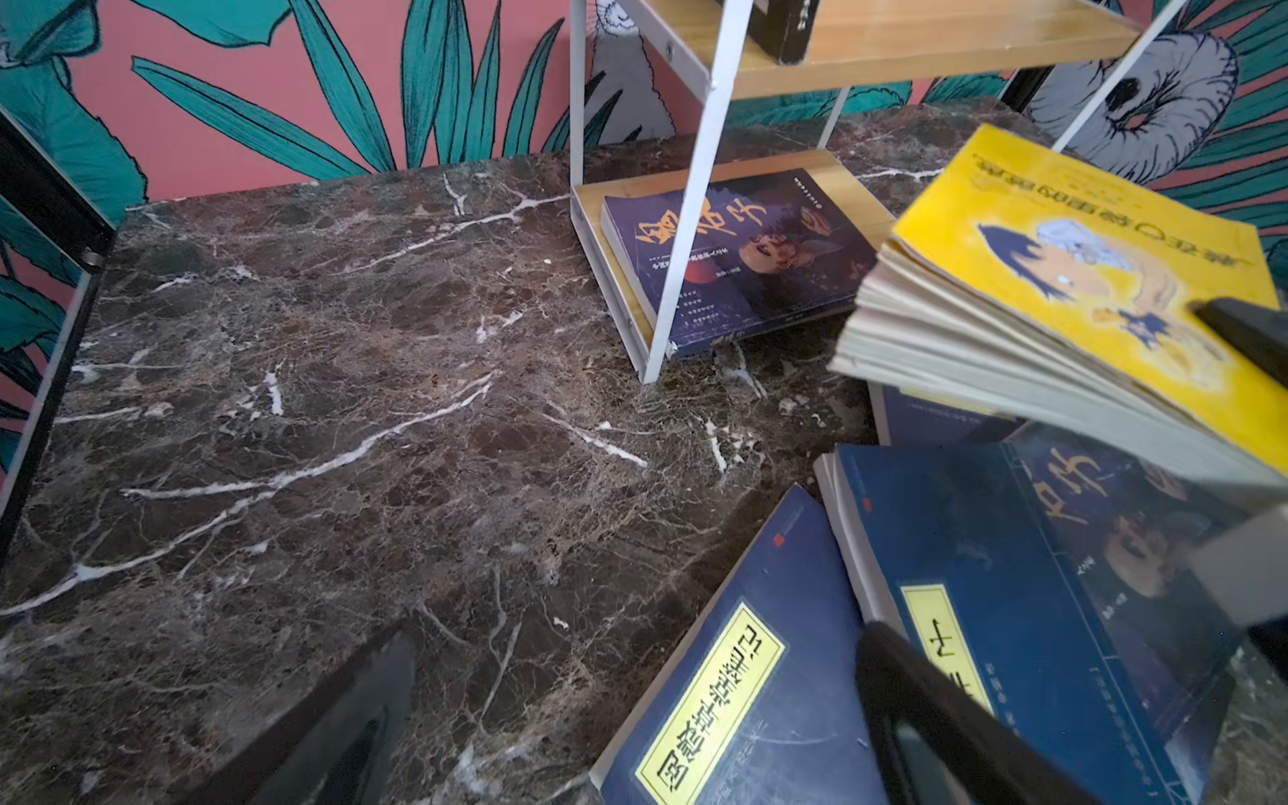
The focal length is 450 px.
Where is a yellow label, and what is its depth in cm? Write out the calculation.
Position in the image: (686, 750)
Edge pixels: (684, 693), (738, 726)
Apparent span = √((738 - 684)² + (726 - 693)²) = 63 px
Physical span ≈ 3.1 cm
Depth = focal length · physical span / apparent span = 450 · 3.1 / 63 = 22.1 cm
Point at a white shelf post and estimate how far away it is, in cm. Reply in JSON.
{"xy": [695, 182], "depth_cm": 22.2}
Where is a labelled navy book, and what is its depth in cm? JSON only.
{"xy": [780, 258], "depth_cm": 37.0}
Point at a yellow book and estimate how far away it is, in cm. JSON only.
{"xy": [1044, 275], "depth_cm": 17.9}
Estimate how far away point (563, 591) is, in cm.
27.0
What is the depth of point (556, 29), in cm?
45.1
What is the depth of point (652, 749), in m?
0.208
